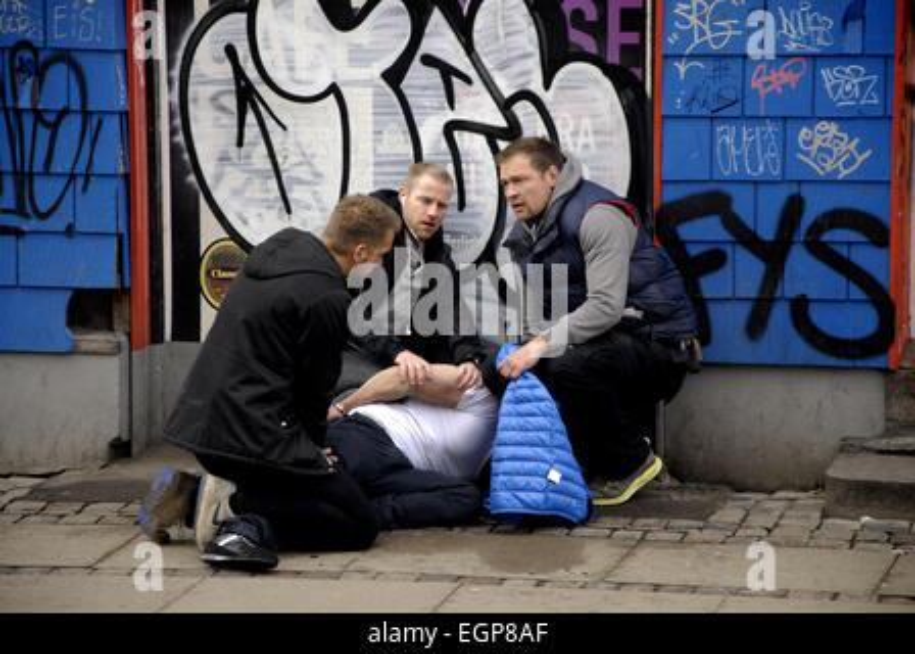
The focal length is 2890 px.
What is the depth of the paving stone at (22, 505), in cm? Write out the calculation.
Edges: (4, 506), (45, 507)
Real span ≈ 18.8 cm
Span in pixels = sqrt((45 - 4)^2 + (507 - 506)^2) = 41 px
Distance = focal length * real span / span in pixels = 2890 * 18.8 / 41 = 1325.2 cm
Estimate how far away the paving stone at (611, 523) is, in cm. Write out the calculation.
Edges: (585, 525), (630, 526)
Real span ≈ 19.2 cm
Span in pixels = sqrt((630 - 585)^2 + (526 - 525)^2) = 45 px
Distance = focal length * real span / span in pixels = 2890 * 19.2 / 45 = 1233.1 cm
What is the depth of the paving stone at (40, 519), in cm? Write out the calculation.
Edges: (20, 518), (60, 519)
Real span ≈ 17.8 cm
Span in pixels = sqrt((60 - 20)^2 + (519 - 518)^2) = 40 px
Distance = focal length * real span / span in pixels = 2890 * 17.8 / 40 = 1286.0 cm
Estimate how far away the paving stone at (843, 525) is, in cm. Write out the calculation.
Edges: (822, 523), (861, 526)
Real span ≈ 16.4 cm
Span in pixels = sqrt((861 - 822)^2 + (526 - 523)^2) = 39 px
Distance = focal length * real span / span in pixels = 2890 * 16.4 / 39 = 1215.3 cm
